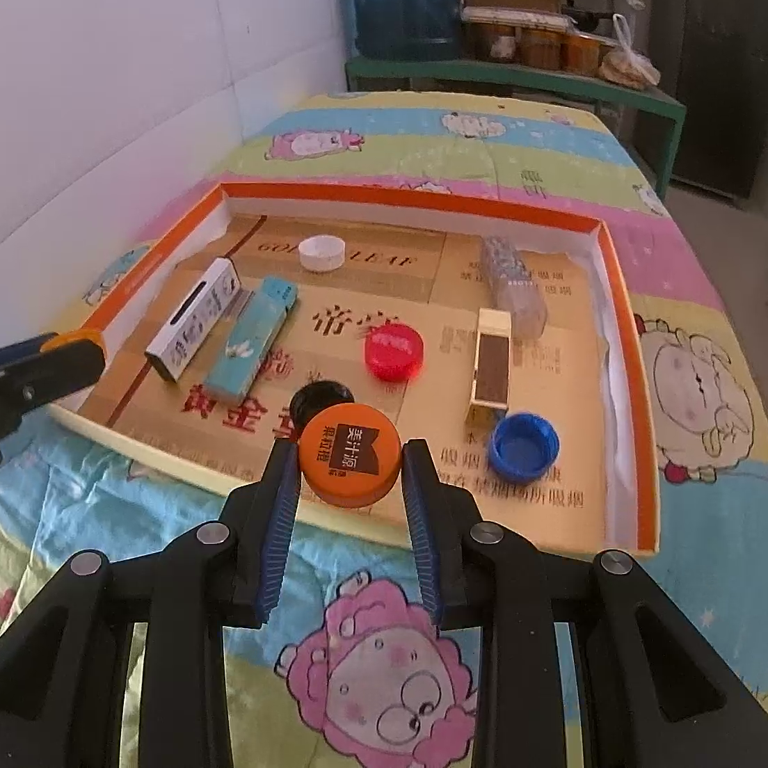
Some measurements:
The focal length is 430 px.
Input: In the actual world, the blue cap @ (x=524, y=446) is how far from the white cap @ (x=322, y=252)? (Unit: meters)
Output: roughly 0.173 meters
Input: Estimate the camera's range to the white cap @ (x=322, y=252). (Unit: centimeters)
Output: roughly 27.5 centimeters
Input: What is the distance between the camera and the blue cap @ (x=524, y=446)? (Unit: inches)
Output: roughly 7.0 inches
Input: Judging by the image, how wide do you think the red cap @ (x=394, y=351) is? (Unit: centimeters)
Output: roughly 3.0 centimeters
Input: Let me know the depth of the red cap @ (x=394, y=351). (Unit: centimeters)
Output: roughly 21.0 centimeters
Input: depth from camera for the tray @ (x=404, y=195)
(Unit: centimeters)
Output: roughly 29.5 centimeters
